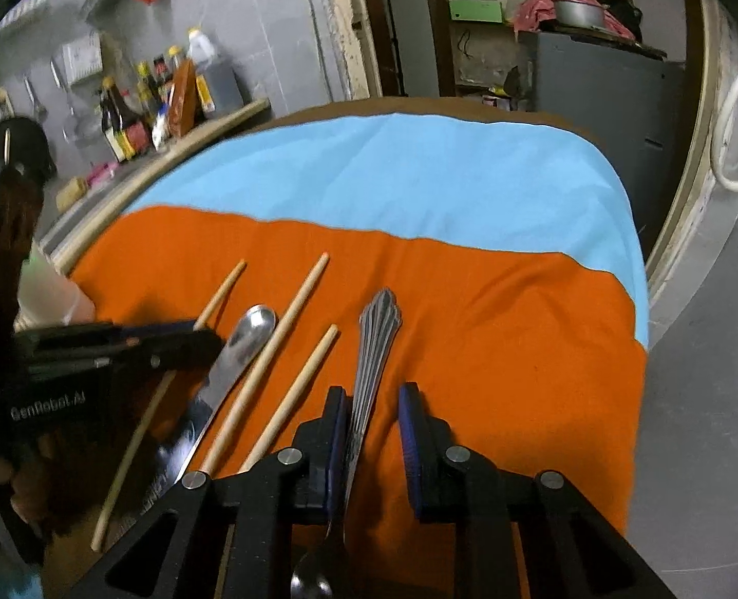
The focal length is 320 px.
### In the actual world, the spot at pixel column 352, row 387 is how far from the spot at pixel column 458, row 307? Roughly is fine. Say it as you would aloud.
Two inches.

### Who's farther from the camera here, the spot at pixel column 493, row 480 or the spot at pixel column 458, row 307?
The spot at pixel column 458, row 307.

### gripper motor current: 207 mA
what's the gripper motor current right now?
207 mA

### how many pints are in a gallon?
8 pints

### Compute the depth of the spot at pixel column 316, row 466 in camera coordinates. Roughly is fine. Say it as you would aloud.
Three inches.

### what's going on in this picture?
black grippers are reaching over a cloth-covered table with metal cutlery and thin wooden sticks on it, in a room with bottles on a shelf at the back.

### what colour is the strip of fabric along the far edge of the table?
it's light blue.

